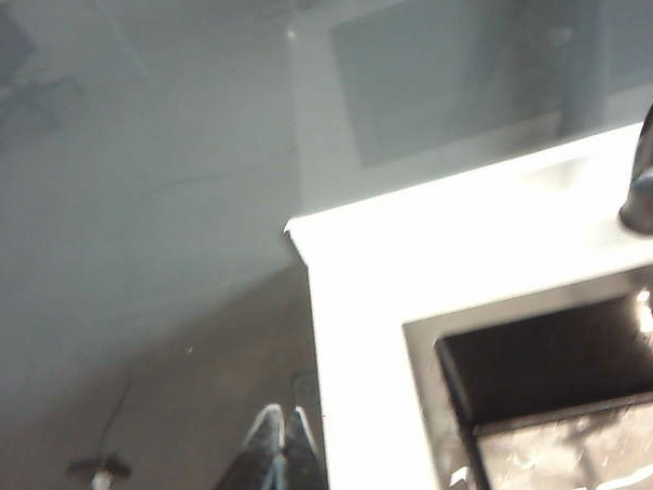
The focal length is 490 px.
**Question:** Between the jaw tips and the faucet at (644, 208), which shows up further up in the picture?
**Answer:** In the picture, the faucet at (644, 208) appears further up.

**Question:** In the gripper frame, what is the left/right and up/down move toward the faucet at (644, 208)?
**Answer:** It's 27.6 centimeters right and 10.9 centimeters down in the gripper's frame.

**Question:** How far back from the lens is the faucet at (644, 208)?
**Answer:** 42.5 centimeters.

